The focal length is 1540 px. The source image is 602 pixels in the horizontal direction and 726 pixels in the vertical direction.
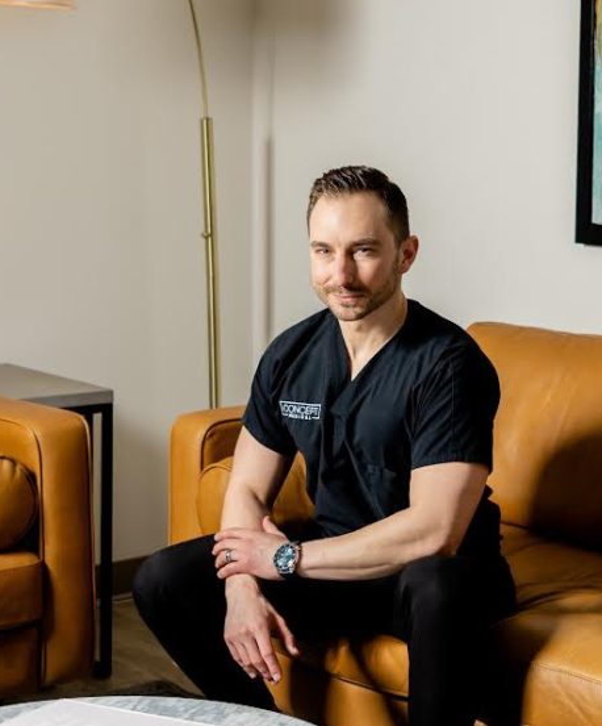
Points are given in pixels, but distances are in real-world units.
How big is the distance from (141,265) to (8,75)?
0.60m

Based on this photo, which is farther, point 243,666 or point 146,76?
point 146,76

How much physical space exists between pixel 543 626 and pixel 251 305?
2.16 meters

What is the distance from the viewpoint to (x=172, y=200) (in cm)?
413

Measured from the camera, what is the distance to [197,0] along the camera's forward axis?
415 cm

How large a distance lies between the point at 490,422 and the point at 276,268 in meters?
1.92

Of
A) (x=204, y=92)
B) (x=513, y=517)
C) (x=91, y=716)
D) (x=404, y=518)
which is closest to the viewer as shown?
(x=91, y=716)

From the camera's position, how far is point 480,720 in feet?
7.87

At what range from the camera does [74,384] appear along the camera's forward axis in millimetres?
3588

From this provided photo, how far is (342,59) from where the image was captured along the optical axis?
403 cm

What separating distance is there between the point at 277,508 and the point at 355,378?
47cm

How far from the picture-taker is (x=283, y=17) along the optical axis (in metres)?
4.19

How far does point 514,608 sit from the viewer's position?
2.52 m

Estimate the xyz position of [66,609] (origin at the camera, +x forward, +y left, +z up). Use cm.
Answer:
(300, 46, -48)

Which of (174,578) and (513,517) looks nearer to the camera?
(174,578)

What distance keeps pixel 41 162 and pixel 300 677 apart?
67.3 inches

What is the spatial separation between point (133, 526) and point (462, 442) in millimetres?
1895

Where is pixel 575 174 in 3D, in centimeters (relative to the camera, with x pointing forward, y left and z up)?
(345, -61, 42)

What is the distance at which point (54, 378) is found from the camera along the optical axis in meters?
3.69

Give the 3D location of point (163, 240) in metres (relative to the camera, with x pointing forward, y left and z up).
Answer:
(4.13, 0.36, 0.32)

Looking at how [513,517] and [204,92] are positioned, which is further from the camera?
[204,92]

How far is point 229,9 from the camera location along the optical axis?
4.22 m

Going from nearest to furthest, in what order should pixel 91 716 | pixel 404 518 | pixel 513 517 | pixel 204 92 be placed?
pixel 91 716, pixel 404 518, pixel 513 517, pixel 204 92
